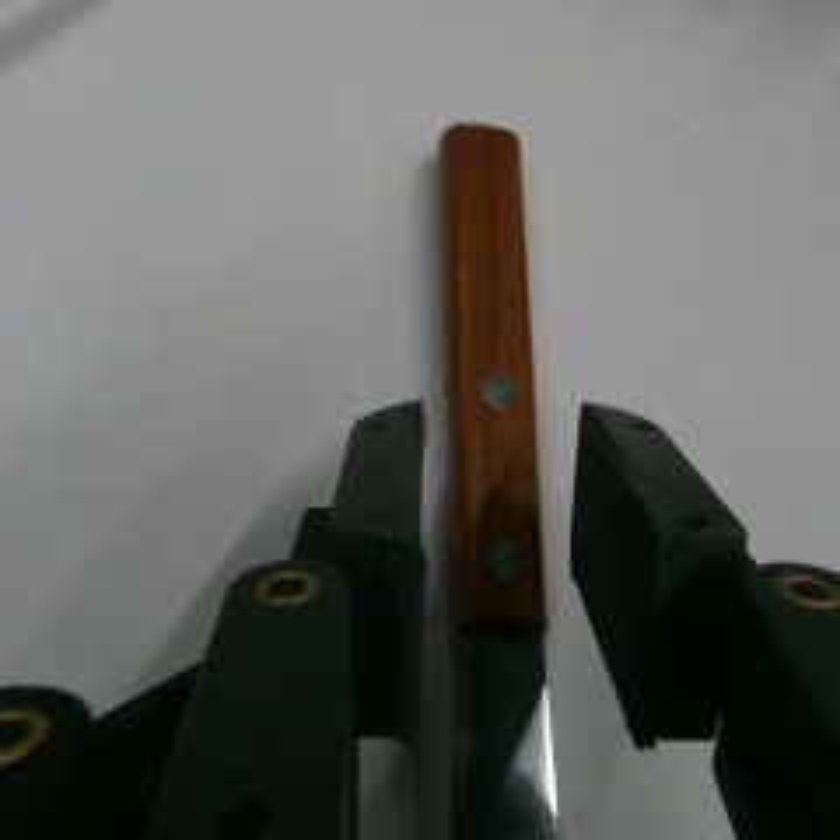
Q1. To drag the knife at <502, 729> across to the handle at <488, 330>, does it go up or down in the image?
A1. up

Q2. Is the handle at <488, 330> over 1.1 inches across?
A2. no

